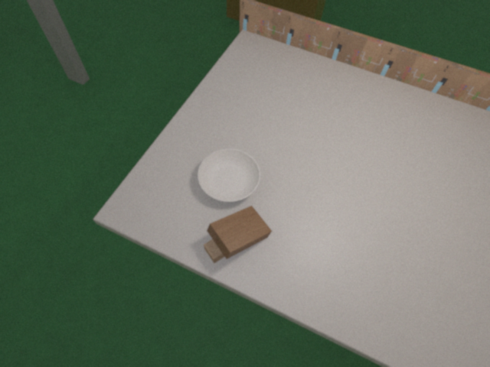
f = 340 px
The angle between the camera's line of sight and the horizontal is 59 degrees.
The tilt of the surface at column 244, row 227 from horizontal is 20 degrees.
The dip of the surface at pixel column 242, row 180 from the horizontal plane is 2 degrees.
